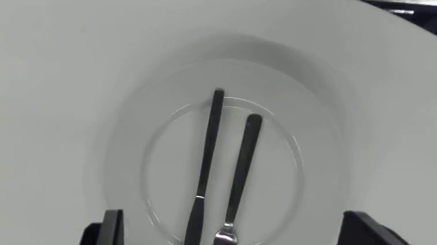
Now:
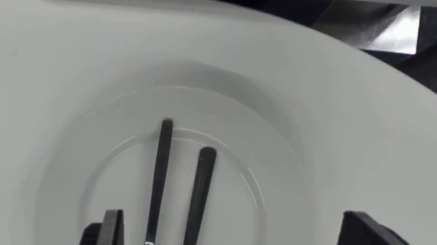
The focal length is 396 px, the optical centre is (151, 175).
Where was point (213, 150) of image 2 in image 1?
[259, 117]
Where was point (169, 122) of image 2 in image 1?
[220, 92]
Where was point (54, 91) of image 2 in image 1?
[118, 63]
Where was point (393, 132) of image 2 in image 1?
[431, 101]
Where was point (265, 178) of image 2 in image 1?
[305, 142]
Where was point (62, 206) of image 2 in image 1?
[126, 163]
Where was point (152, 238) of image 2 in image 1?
[203, 193]
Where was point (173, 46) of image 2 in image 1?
[226, 20]
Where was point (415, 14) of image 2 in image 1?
out of view
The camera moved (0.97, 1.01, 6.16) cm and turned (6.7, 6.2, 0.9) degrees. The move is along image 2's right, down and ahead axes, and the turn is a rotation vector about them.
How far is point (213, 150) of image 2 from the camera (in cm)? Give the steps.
Same point in image 1: (259, 117)
Lens distortion: small
With the camera's turn undone = (259, 117) rotated by (-6.7, -6.2, -0.9) degrees = (213, 163)
Shift in y = 163 - 150 = 13 px
Pixels from centre = 163 - 175 = -12 px
Depth = (focal length × move down - pixels from centre × move ahead) / shift = (396 × 1.01 - (-12) × 6.16) / 13 = (399.96 - (-73.92)) / 13 = 473.88 / 13 = 36.5 cm
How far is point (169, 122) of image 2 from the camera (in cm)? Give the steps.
Same point in image 1: (220, 92)
Lens distortion: small
With the camera's turn undone = (220, 92) rotated by (-6.7, -6.2, -0.9) degrees = (175, 139)
Shift in y = 139 - 122 = 17 px
Pixels from centre = 139 - 175 = -36 px
Depth = (focal length × move down - pixels from centre × move ahead) / shift = (396 × 1.01 - (-36) × 6.16) / 17 = (399.96 - (-221.76)) / 17 = 621.72 / 17 = 36.6 cm
